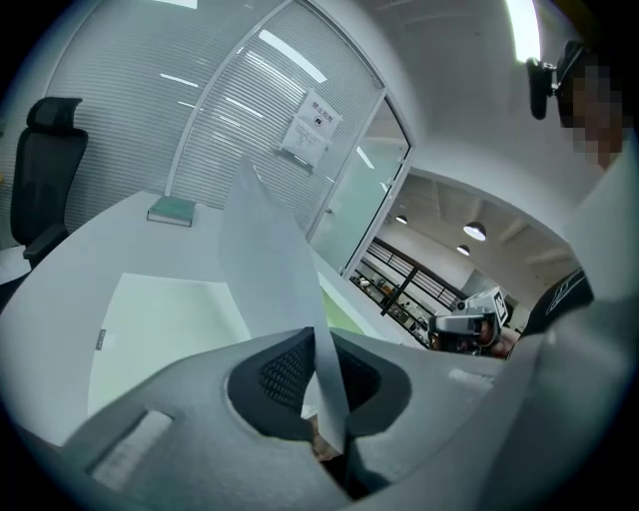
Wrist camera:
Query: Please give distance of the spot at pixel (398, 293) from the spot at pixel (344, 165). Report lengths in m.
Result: 1.64 meters
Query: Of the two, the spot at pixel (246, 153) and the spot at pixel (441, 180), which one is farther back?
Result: the spot at pixel (441, 180)
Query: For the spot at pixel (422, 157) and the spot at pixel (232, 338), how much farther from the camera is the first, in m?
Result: 1.43 meters
